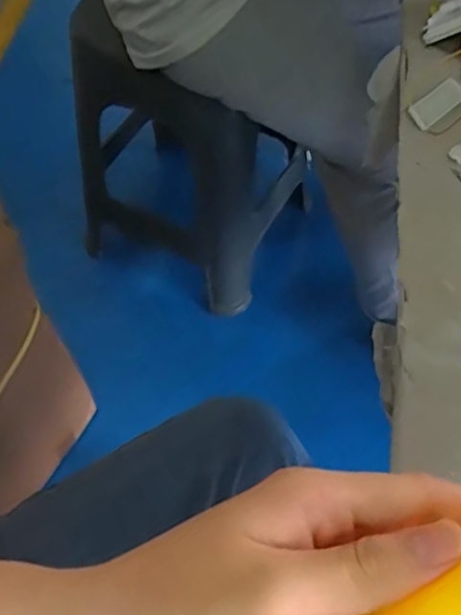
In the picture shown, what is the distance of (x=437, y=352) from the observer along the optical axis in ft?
1.189

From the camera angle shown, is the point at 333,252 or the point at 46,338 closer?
the point at 46,338

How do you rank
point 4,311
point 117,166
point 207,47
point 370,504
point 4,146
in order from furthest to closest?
point 4,146
point 117,166
point 207,47
point 4,311
point 370,504

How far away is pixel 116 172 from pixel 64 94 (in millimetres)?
316

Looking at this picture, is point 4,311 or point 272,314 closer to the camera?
point 4,311

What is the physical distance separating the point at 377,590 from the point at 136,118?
1.293 meters

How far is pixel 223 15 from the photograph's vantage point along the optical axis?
82.4 cm

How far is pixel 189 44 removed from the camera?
84.2 cm

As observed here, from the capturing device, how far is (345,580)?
163mm

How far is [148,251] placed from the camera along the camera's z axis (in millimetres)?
1391

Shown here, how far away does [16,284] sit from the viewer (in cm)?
73.8

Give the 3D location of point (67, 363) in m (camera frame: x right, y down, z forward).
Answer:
(-0.242, 0.084, 0.925)

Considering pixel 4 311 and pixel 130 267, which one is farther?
pixel 130 267

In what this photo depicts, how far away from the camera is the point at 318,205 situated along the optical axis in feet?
4.886

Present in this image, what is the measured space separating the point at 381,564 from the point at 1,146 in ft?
5.109

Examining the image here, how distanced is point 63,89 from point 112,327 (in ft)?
1.891

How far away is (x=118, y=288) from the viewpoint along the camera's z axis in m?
1.436

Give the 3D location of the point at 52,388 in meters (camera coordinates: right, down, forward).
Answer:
(-0.260, 0.119, 0.903)

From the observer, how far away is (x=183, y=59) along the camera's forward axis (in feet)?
2.827

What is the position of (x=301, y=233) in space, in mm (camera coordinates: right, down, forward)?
(178, -183, 1545)

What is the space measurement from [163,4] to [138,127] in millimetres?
606

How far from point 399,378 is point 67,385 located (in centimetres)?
66.8

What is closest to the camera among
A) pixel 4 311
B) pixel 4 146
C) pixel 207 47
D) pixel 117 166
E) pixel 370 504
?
pixel 370 504
